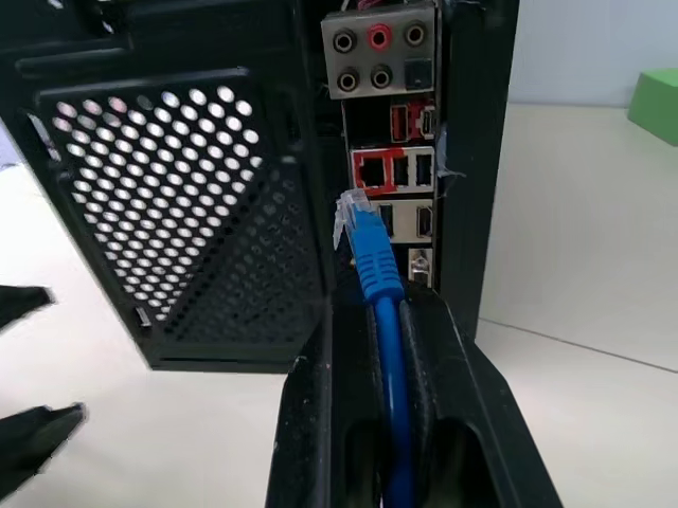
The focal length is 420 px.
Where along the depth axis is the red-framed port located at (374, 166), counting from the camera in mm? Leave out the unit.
159

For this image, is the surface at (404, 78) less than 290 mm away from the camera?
Yep

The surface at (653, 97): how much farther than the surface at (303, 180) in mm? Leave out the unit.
251

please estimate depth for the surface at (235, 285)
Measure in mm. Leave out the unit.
204

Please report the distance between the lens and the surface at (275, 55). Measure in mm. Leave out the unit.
137

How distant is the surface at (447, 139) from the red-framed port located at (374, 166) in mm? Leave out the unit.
28

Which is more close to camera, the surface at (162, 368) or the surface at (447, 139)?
surface at (447, 139)

